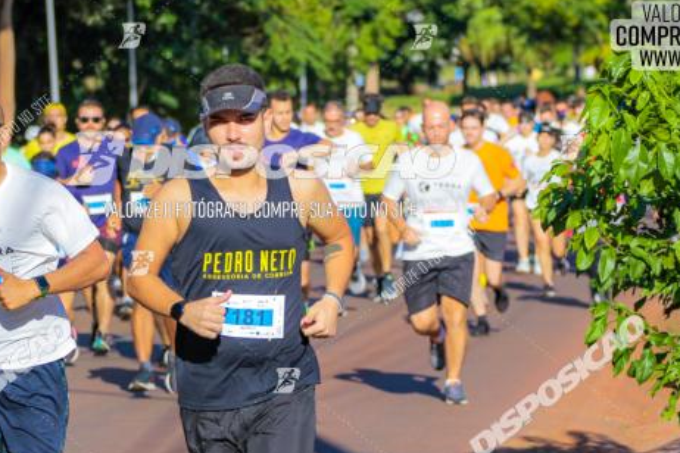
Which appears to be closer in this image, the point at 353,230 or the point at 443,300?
the point at 443,300

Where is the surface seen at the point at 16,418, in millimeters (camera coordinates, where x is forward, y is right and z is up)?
(6460, -1191, -709)

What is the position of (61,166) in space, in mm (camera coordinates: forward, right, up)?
(14972, -2389, 510)

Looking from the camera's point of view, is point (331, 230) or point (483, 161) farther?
point (483, 161)

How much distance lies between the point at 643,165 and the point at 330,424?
14.8 feet

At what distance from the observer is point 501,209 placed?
15309 mm

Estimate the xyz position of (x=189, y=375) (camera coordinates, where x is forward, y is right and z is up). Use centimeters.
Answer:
(596, -51, -51)

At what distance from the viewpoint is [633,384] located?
41.8 feet

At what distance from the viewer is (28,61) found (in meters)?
44.0

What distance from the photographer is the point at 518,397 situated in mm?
12331

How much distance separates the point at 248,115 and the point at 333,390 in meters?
7.25

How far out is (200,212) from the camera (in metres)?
5.94

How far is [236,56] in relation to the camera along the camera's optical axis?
49303mm

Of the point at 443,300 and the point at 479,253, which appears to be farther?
the point at 479,253

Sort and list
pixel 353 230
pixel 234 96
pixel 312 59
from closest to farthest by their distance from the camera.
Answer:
1. pixel 234 96
2. pixel 353 230
3. pixel 312 59

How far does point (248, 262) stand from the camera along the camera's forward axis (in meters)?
5.95

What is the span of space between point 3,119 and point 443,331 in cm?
761

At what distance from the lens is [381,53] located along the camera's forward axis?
67.3 metres

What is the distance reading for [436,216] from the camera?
12.5 metres

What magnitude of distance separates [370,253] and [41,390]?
45.8 ft

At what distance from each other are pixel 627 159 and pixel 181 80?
39.0 meters

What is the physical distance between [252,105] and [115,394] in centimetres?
712

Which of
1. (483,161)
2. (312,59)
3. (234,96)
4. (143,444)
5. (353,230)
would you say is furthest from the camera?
(312,59)
